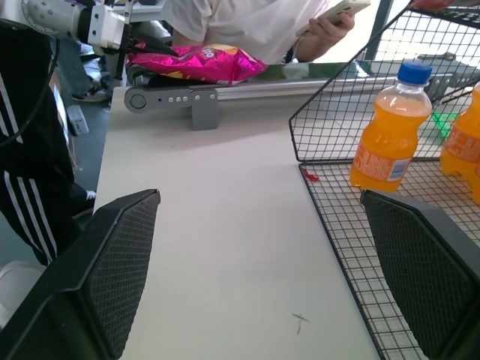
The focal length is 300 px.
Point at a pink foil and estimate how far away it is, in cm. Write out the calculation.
Location: (215, 64)
Endpoints: (130, 55), (265, 69)
Size in the image = sqrt((265 - 130)^2 + (69 - 55)^2) = 136 px
Real size ≈ 21.4 cm
Distance = focal length * real size / size in the image = 300 * 21.4 / 136 = 47.2 cm
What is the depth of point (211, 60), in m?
0.45
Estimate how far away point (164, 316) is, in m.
0.25
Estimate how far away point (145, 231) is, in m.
0.09
